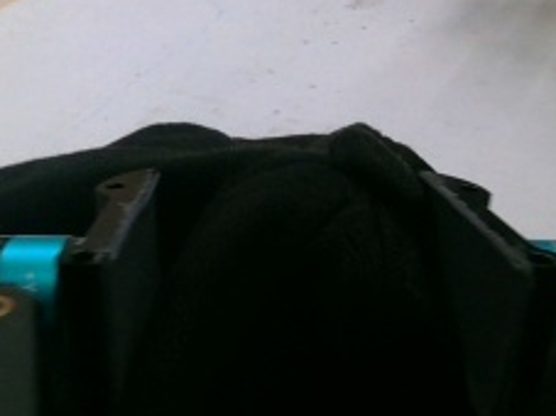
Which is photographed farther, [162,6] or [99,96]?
[162,6]

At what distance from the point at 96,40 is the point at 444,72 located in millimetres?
248

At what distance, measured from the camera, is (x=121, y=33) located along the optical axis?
1.283 feet

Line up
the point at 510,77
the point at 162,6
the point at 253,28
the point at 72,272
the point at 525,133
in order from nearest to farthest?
1. the point at 72,272
2. the point at 525,133
3. the point at 510,77
4. the point at 253,28
5. the point at 162,6

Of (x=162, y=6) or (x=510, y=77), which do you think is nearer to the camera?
(x=510, y=77)

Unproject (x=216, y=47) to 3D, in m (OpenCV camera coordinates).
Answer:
(-0.043, -0.112, 0.364)

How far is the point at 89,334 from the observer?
0.074 m

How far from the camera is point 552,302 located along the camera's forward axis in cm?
7.4

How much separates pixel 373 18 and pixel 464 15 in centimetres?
6.0

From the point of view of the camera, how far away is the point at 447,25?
362 millimetres

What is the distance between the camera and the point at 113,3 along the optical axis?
43.1cm

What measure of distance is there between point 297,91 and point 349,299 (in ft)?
0.798

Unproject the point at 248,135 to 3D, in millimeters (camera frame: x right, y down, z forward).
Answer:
(-17, -40, 291)

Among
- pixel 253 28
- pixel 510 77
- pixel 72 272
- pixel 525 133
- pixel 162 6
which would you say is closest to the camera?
pixel 72 272

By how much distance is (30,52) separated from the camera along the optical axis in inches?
14.99

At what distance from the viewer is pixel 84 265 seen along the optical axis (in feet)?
0.236

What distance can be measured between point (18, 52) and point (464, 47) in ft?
1.037

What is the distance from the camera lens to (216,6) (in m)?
0.410

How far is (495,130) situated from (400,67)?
7.8 centimetres

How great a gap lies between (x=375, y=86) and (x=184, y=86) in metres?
0.117

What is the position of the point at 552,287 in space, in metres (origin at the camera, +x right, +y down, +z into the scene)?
(0.036, 0.010, 0.073)

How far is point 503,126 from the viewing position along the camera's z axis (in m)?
0.283

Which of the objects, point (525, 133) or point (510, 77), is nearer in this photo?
point (525, 133)
